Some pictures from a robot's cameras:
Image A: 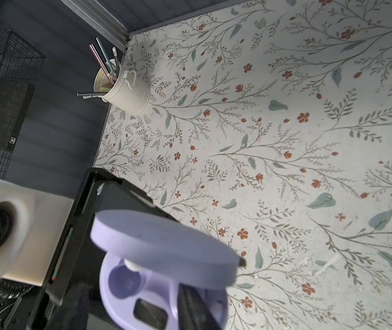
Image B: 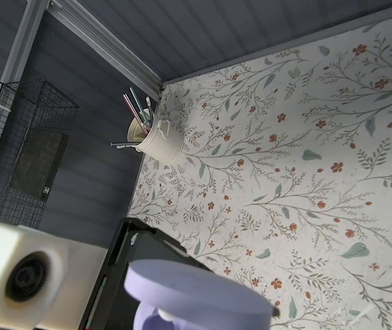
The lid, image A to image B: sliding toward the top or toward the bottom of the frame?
toward the bottom
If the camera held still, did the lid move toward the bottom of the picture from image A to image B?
yes
